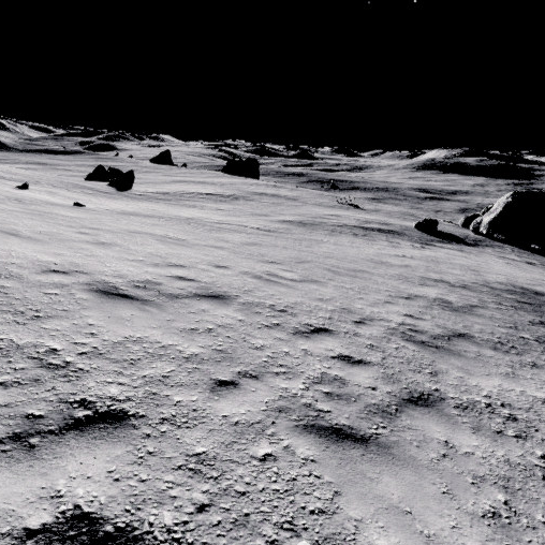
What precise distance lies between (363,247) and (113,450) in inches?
738

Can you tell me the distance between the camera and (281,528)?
2.42 meters

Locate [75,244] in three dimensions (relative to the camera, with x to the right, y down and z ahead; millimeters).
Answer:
(-4789, -677, 8478)

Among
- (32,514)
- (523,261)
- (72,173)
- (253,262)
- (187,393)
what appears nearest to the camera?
(32,514)

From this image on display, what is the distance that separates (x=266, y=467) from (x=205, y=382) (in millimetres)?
1309

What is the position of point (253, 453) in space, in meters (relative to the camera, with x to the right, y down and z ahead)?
(-0.17, 1.64, 3.05)

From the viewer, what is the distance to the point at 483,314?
10523 millimetres

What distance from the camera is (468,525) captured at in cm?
287

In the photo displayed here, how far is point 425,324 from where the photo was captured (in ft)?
27.6

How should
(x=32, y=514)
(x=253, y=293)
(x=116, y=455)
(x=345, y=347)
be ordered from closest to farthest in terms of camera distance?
(x=32, y=514)
(x=116, y=455)
(x=345, y=347)
(x=253, y=293)

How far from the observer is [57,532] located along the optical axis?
2054 millimetres

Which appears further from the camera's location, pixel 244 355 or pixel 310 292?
pixel 310 292

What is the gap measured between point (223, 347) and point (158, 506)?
261 cm

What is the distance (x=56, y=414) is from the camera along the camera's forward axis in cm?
293

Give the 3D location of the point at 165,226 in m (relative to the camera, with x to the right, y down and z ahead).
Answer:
(-4.88, -2.06, 15.91)

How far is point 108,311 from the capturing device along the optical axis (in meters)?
5.09

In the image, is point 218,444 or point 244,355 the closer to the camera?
point 218,444

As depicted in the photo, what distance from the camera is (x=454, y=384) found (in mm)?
5487

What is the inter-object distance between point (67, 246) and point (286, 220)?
69.1 feet

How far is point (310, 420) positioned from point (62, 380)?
2.58 metres

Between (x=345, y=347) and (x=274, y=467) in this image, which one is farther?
(x=345, y=347)

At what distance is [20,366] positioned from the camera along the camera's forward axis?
11.3 ft

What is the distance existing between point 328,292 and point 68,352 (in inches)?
267
